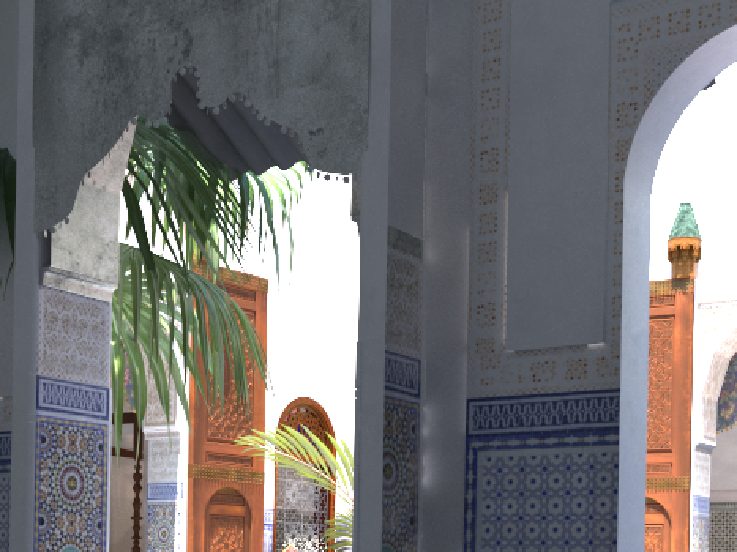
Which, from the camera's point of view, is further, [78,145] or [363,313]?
[78,145]

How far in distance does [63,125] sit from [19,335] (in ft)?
1.89

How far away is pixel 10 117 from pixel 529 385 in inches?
80.9

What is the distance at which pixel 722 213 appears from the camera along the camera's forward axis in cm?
806

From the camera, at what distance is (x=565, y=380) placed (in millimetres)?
3246

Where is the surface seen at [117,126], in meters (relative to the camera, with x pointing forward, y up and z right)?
(3.83, 0.38, -0.66)

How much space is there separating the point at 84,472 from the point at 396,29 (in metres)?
1.49

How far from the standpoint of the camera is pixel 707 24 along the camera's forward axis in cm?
323

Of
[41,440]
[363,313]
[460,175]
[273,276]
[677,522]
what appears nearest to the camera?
[363,313]

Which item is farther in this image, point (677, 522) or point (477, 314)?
point (677, 522)

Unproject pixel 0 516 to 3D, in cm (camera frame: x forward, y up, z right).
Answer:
(426, -73, -114)

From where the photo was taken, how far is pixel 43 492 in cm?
382

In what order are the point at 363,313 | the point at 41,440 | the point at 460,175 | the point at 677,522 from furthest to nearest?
the point at 677,522
the point at 41,440
the point at 460,175
the point at 363,313

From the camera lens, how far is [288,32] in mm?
3532

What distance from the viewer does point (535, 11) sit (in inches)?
137

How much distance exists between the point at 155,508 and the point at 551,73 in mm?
4910

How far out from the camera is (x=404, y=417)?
340 centimetres

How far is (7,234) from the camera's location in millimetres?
4437

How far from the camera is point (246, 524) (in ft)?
25.9

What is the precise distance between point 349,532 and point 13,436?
4.76 m

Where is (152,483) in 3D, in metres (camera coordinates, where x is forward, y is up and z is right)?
(7.77, -1.15, -1.22)

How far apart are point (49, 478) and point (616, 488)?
64.1 inches

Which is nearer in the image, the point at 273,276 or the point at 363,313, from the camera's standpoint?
the point at 363,313
